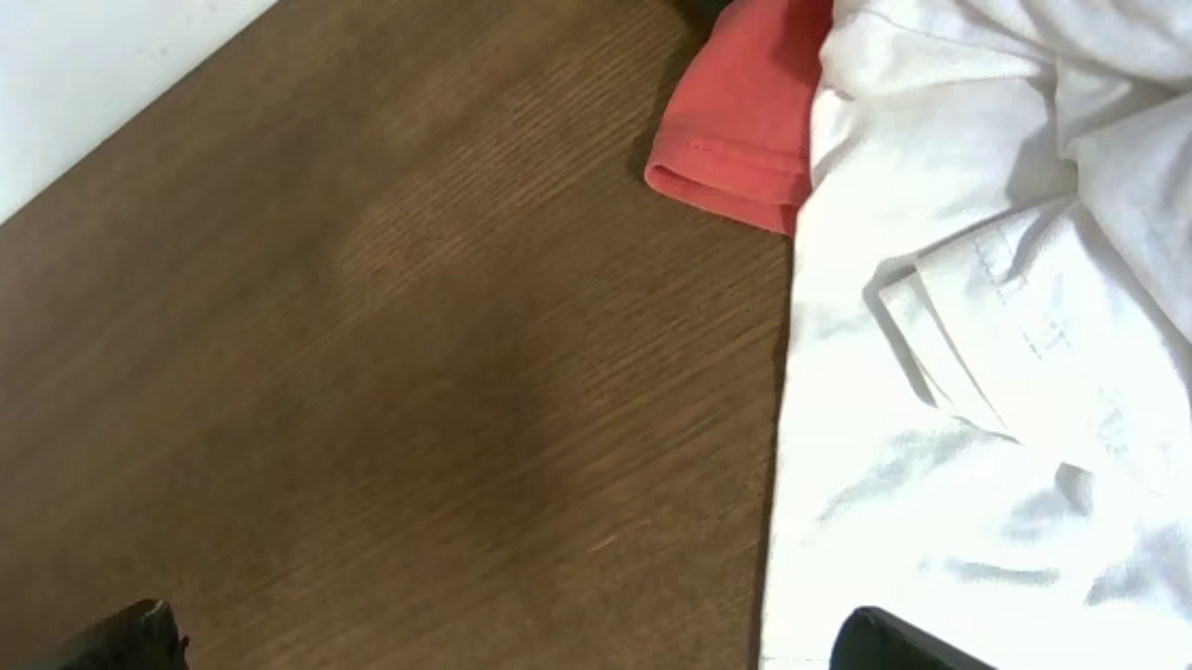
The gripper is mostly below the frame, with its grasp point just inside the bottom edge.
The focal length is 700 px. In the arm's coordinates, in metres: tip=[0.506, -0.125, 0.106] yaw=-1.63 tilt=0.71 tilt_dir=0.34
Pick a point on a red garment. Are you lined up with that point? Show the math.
Red garment: pixel (731, 151)
Going straight down, the gripper lands at: (631, 588)
Offset right in the image ≈ 0.035 m
Offset up in the image ≈ 0.124 m
Image right, in the arm's axes = (cos(yaw), sin(yaw)) = (cos(-1.63), sin(-1.63)) = (-0.059, -0.998)
Image up, in the arm's axes = (-sin(yaw), cos(yaw)) = (0.998, -0.059)
Move = offset right · image right + offset up · image up = 0.035 · (-0.059, -0.998) + 0.124 · (0.998, -0.059) = (0.122, -0.042) m
Goal = tip + move = (0.506, -0.125) + (0.122, -0.042) = (0.628, -0.167) m
Distance to move = √(0.122² + (-0.042)²) = 0.129 m
Lined up (within 0.02 m)? 0.129 ≥ 0.02, so no
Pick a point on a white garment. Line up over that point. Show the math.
White garment: pixel (989, 469)
Going straight down, the gripper lands at: (631, 588)
Offset right in the image ≈ 0.090 m
Offset up in the image ≈ 0.030 m
Image right, in the arm's axes = (cos(yaw), sin(yaw)) = (cos(-1.63), sin(-1.63)) = (-0.059, -0.998)
Image up, in the arm's axes = (-sin(yaw), cos(yaw)) = (0.998, -0.059)
Move = offset right · image right + offset up · image up = 0.090 · (-0.059, -0.998) + 0.030 · (0.998, -0.059) = (0.025, -0.092) m
Goal = tip + move = (0.506, -0.125) + (0.025, -0.092) = (0.531, -0.217) m
Distance to move = √(0.025² + (-0.092)²) = 0.095 m
Lined up before moving (within 0.02 m)? 0.095 ≥ 0.02, so no
